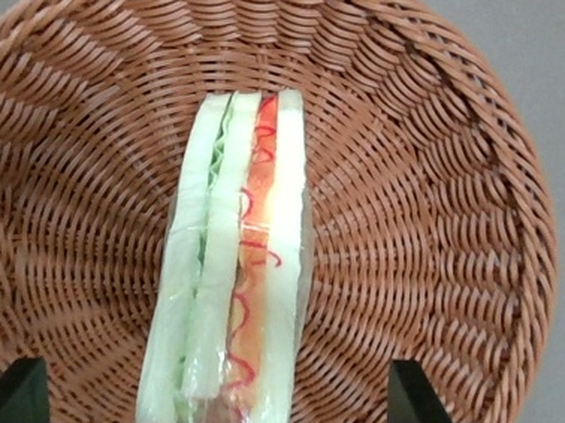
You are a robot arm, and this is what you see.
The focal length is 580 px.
* **tip-to-basket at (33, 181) offset:** left by 10 cm, up by 3 cm, forward by 13 cm
